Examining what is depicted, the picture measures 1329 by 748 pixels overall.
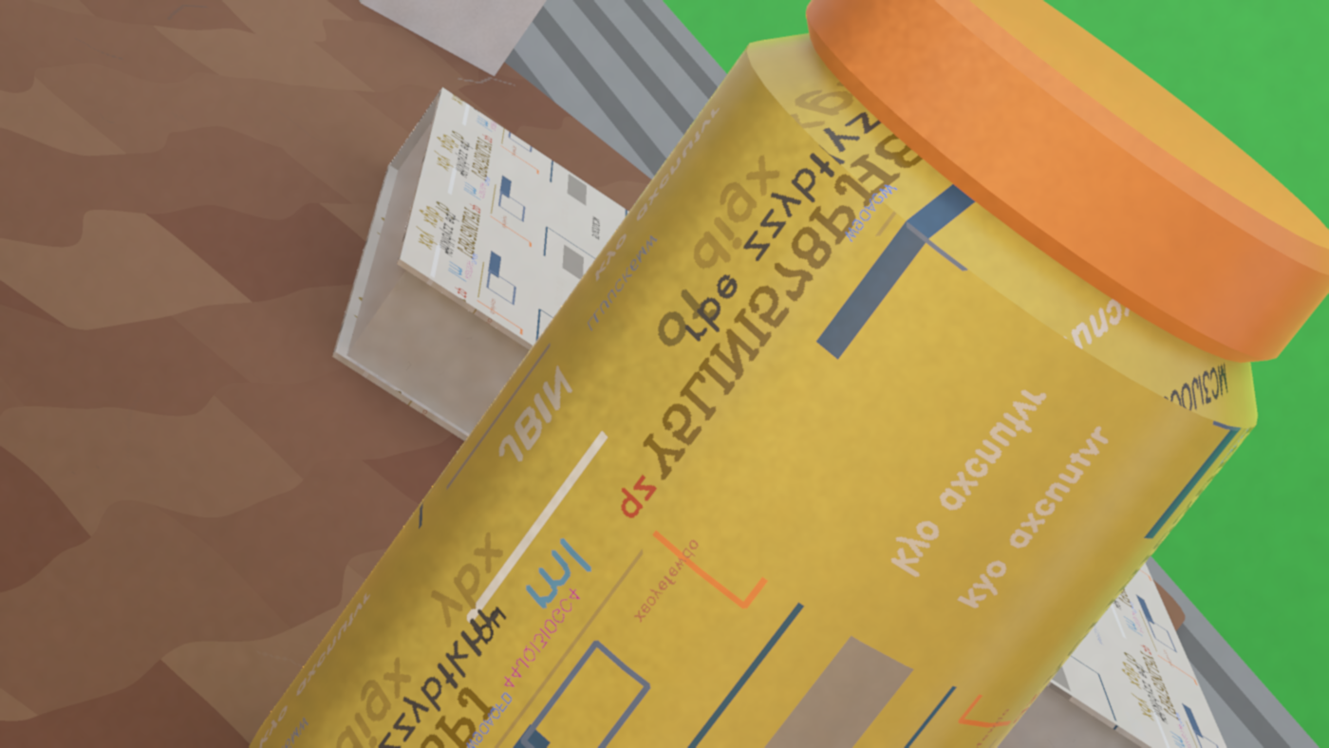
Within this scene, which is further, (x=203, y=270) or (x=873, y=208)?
(x=203, y=270)

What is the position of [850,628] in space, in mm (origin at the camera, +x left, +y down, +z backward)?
(-19, 26, -298)

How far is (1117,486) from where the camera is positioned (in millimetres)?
298

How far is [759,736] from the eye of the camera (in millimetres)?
301

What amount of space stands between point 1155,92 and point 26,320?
0.17 meters

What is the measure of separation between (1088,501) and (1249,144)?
329.7 cm

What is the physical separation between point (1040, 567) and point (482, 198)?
25.9cm

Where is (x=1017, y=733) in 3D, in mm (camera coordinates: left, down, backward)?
(-61, 62, -512)

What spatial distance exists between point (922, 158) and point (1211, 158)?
0.04 meters

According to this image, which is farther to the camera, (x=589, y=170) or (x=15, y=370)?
(x=589, y=170)

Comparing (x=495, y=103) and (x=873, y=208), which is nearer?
(x=873, y=208)

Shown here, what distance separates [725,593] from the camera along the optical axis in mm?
297

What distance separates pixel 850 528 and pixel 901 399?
0.01 metres

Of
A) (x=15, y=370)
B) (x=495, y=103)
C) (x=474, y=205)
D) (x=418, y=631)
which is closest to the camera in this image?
(x=418, y=631)

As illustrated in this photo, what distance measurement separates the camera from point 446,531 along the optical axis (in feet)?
1.04

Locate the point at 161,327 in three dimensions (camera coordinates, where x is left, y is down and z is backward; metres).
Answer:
(0.077, -0.007, -0.450)

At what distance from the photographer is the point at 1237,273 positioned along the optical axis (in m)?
0.29

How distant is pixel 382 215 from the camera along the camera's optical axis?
56.7 cm

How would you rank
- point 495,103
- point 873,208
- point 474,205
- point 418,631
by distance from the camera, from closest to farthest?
point 873,208 < point 418,631 < point 474,205 < point 495,103

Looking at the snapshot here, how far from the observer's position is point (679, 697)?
300 mm

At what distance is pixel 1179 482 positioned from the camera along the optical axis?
304 millimetres

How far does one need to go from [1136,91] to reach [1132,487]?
0.152 ft

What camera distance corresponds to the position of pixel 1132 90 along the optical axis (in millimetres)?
317
